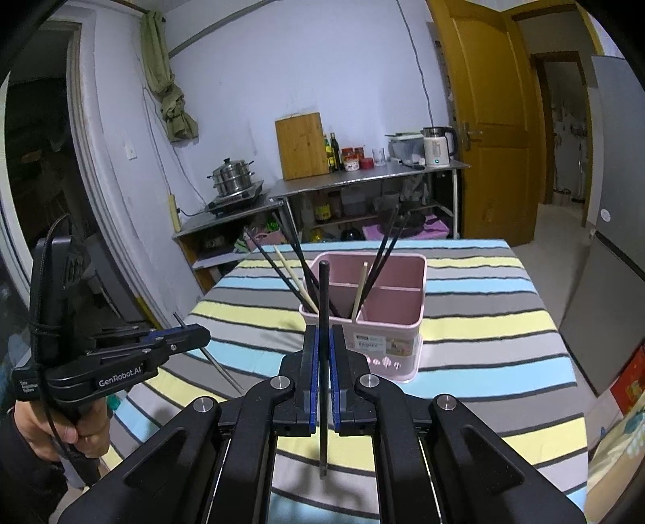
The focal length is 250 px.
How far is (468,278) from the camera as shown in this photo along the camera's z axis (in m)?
0.42

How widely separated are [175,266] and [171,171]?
0.65 m

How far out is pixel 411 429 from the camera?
0.06 meters

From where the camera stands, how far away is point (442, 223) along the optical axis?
4.735 feet

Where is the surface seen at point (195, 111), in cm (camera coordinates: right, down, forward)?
(-91.2, -114.8, 135.7)

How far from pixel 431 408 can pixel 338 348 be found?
0.157 ft

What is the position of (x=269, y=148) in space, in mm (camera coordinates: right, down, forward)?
(-356, -843, 1554)

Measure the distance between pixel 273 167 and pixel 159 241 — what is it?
916 millimetres

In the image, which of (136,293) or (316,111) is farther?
(316,111)

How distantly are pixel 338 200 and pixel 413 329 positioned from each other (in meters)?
1.49

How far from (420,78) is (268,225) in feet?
4.91

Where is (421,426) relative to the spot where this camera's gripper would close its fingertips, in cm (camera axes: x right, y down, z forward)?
(3.1, 1.4, -6.5)

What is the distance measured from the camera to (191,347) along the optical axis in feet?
0.59

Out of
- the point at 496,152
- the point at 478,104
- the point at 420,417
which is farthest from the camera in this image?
the point at 496,152

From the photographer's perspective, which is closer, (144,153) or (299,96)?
(144,153)

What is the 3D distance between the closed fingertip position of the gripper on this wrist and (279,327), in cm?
32.5

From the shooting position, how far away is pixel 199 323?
48.9 cm

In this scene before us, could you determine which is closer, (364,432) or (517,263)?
(364,432)

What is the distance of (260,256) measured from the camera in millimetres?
722

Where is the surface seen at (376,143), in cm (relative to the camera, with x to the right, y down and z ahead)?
(38.1, -88.1, 153.5)

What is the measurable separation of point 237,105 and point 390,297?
5.692ft

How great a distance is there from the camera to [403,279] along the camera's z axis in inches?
12.36

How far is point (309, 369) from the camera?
8.9 cm

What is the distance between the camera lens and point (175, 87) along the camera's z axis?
3.851 feet

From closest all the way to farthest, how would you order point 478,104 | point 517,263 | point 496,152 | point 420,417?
point 420,417, point 517,263, point 478,104, point 496,152

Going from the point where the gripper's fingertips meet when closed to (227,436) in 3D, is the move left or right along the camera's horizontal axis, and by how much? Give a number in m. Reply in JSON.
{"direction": "left", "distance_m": 0.032}

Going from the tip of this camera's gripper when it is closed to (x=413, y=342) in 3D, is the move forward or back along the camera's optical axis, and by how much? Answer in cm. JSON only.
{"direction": "forward", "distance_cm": 12.5}
